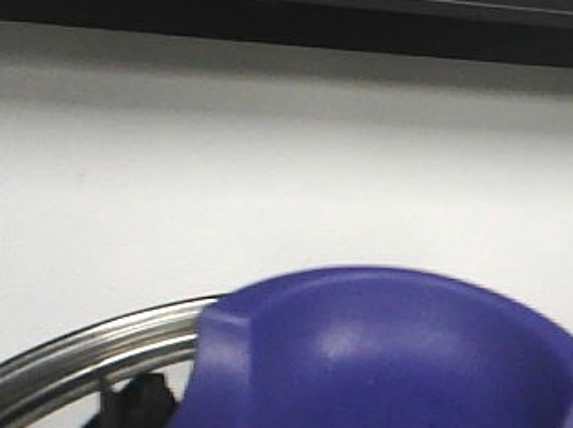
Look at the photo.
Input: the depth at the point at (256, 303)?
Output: About 12.2 cm
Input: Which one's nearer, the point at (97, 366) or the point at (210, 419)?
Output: The point at (210, 419)
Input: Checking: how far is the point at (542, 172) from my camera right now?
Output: About 43.3 cm
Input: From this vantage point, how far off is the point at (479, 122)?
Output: About 41.9 cm
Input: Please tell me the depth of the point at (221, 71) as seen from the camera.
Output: About 39.0 cm
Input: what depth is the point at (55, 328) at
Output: About 42.0 cm
